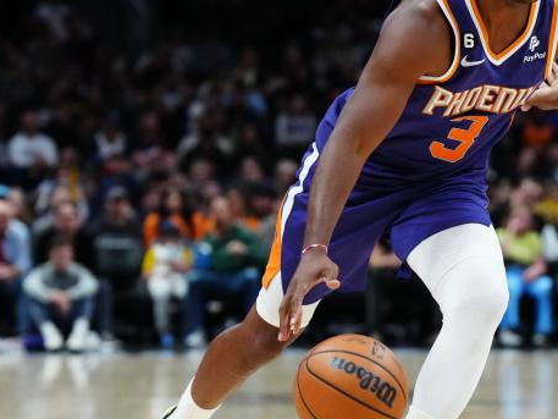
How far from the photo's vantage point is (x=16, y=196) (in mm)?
14512

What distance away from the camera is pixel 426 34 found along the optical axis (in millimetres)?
4525

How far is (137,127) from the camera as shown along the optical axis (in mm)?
17155

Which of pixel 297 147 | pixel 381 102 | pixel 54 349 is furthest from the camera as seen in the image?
pixel 297 147

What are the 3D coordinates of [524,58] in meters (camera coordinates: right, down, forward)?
(0.76, -0.47, 4.76)

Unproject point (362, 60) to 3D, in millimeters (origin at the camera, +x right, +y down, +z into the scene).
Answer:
(984, -1769, 18422)

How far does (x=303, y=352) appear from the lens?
13.5m

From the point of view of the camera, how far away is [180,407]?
5083mm

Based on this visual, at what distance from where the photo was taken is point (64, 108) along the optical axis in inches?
665

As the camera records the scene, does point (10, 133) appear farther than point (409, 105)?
Yes

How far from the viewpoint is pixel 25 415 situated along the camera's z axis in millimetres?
8638

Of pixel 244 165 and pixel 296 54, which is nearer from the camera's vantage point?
pixel 244 165

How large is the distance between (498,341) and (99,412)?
6091 millimetres

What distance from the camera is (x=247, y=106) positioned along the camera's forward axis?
55.1 ft

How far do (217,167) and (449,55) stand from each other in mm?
11482

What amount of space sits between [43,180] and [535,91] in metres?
10.9

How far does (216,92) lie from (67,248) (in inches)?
167

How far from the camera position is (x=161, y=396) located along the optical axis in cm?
973

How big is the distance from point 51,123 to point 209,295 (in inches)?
142

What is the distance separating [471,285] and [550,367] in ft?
24.9

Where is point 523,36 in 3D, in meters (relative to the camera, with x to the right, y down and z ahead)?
(0.75, -0.53, 4.74)

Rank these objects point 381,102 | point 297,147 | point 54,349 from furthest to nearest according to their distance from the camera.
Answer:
point 297,147, point 54,349, point 381,102

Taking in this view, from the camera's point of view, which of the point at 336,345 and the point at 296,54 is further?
the point at 296,54
